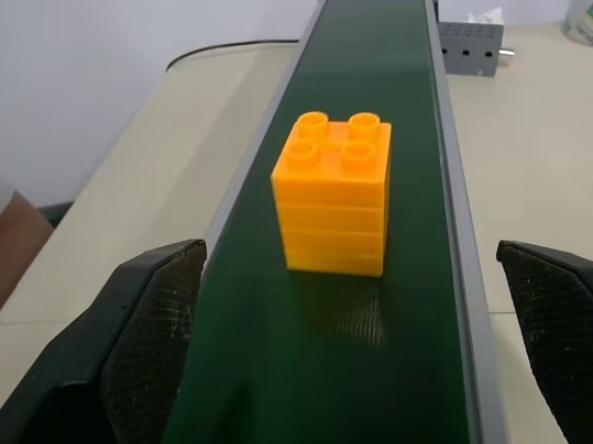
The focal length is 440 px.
Query: Find the distance between the conveyor located at x=370, y=52 and the camera. Round it.
Result: around 25 cm
Query: the point at x=410, y=308 or the point at x=122, y=235 nearer to camera
Result: the point at x=410, y=308
Query: 20 cm — is the point at x=330, y=311 closer than that to the camera?
Result: yes
Query: The point at x=318, y=97 — depth? Round it.
Result: around 22 cm
Query: What's the range from the camera to the point at x=248, y=82? Round it.
Result: around 45 cm
Query: quick q: the point at x=406, y=77 farther from cam than the point at x=284, y=261?
Result: yes
